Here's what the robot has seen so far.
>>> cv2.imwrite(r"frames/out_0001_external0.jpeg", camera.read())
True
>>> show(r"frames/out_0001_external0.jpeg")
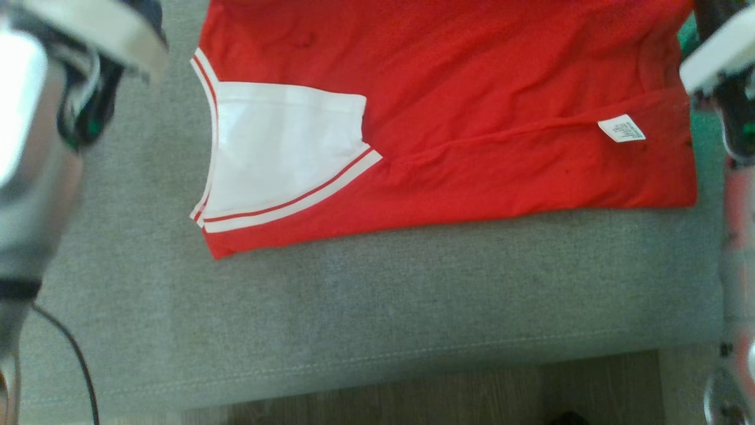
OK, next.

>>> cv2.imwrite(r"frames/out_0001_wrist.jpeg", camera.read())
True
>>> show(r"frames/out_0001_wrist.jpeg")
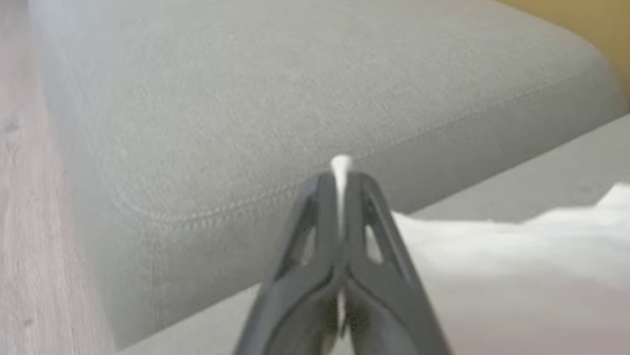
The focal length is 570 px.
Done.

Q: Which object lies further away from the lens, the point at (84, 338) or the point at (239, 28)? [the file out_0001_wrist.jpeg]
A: the point at (84, 338)
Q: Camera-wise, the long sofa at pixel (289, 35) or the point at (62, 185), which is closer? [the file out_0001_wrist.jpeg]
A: the long sofa at pixel (289, 35)
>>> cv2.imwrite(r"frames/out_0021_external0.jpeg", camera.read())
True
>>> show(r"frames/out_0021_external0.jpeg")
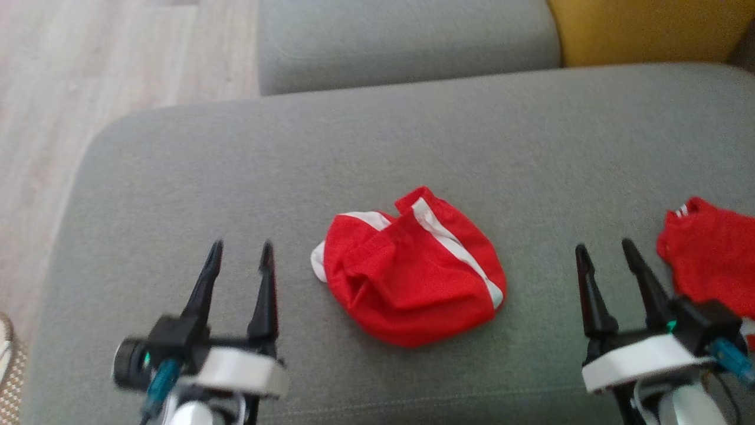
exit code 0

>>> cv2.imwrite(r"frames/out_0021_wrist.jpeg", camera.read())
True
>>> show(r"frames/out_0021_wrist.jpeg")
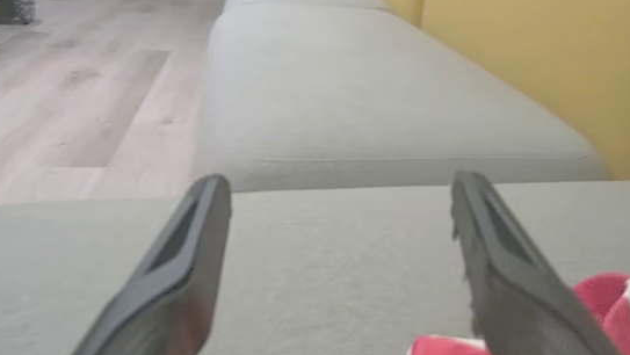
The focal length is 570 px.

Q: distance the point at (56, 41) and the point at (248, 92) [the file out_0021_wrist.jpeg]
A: around 204.5 centimetres
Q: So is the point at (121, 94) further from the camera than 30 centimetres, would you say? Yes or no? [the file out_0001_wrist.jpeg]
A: yes
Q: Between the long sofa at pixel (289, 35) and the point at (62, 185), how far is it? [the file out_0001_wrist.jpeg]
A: around 69.1 centimetres
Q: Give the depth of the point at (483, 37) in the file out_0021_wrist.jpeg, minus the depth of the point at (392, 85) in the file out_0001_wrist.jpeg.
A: 73.9 centimetres
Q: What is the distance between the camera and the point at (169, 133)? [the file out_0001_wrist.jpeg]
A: around 50.3 centimetres
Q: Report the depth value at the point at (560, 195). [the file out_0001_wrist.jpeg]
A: around 34.5 centimetres
